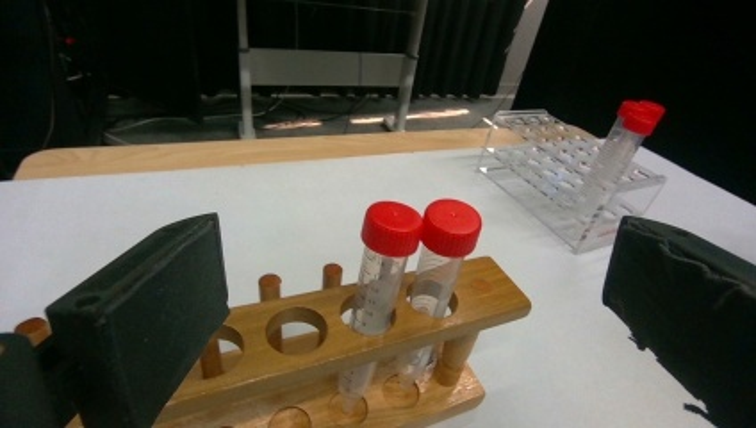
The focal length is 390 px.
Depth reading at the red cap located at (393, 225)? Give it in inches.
5.1
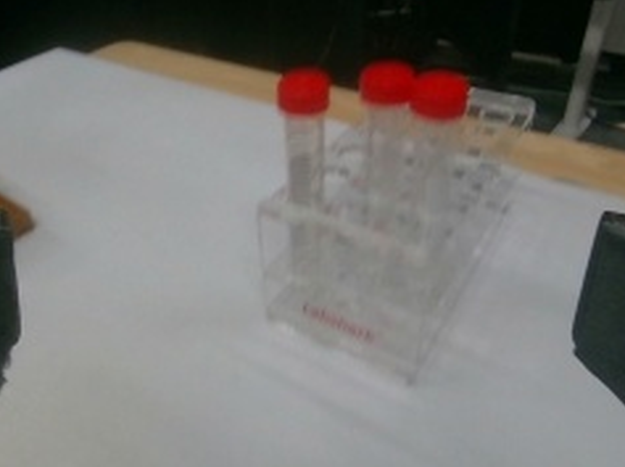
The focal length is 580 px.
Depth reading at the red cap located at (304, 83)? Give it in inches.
8.8
